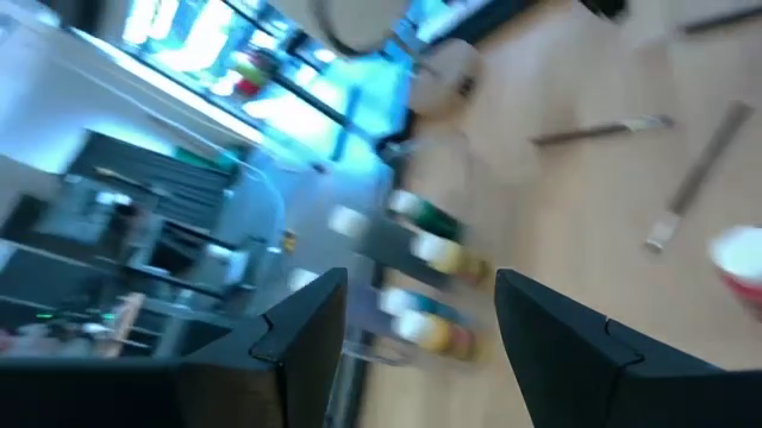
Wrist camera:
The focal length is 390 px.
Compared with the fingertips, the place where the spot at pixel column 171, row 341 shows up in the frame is lower.
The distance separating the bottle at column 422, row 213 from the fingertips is 33.9 cm.
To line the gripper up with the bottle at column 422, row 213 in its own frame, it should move 3.2 cm right and 9.2 cm down.
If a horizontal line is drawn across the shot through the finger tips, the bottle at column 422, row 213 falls above it.
